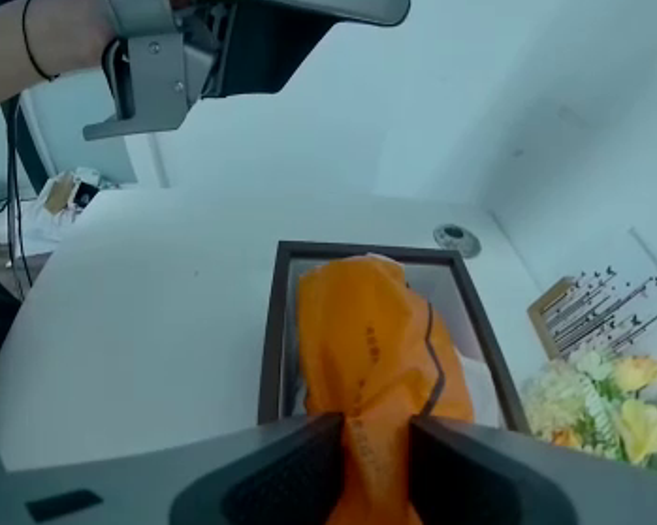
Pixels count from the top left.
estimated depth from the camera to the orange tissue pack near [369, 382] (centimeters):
10.2
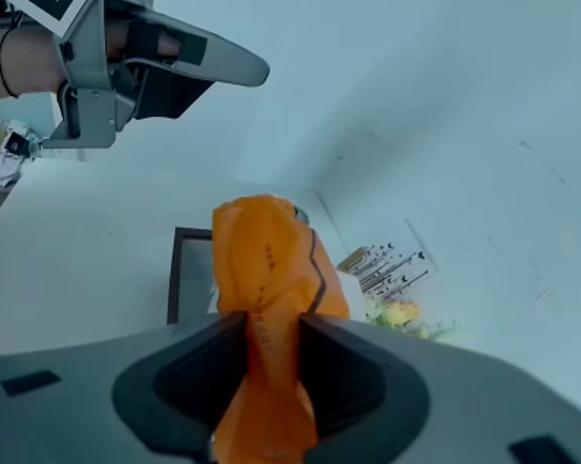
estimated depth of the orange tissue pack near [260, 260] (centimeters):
11.2
